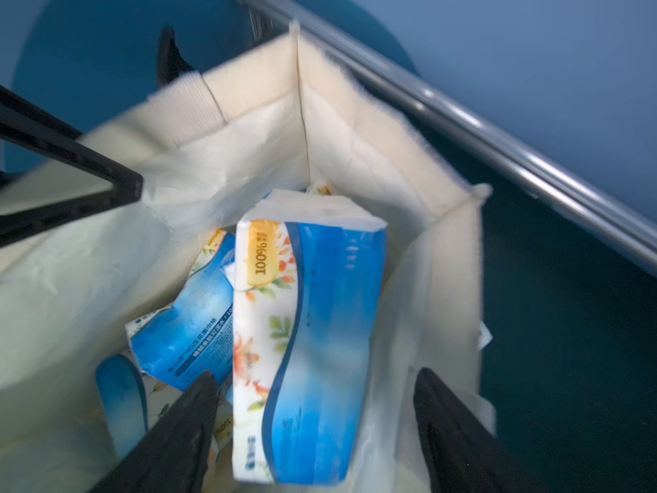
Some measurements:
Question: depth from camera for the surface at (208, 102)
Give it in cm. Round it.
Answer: approximately 16 cm

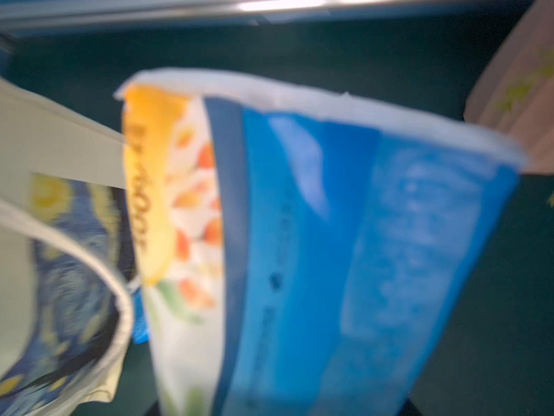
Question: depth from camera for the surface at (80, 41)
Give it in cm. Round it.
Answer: approximately 47 cm

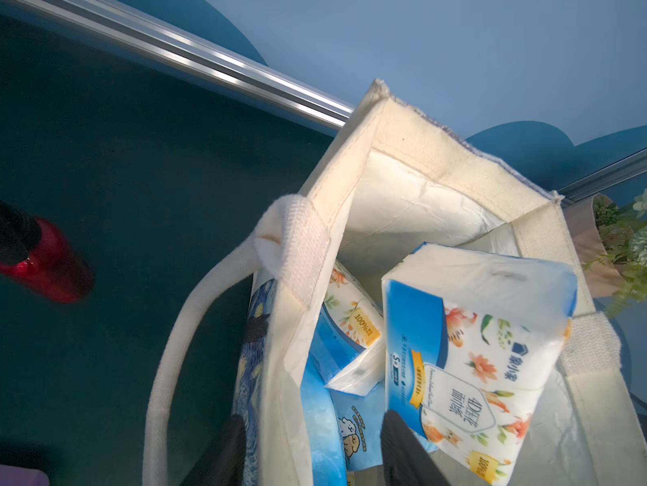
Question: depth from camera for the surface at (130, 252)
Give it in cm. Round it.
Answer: approximately 31 cm

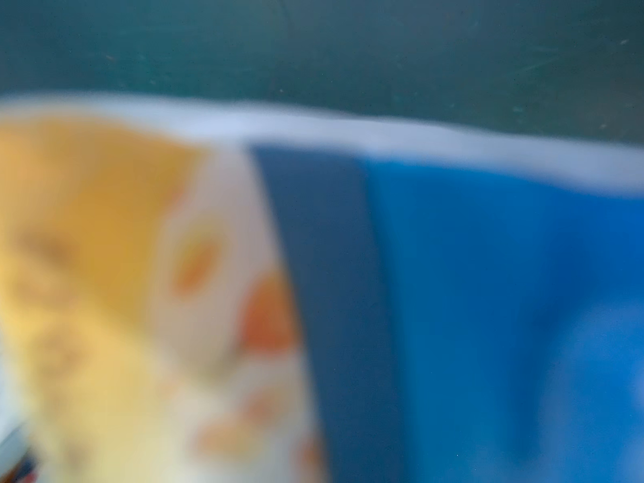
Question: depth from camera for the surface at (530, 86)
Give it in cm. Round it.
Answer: approximately 11 cm

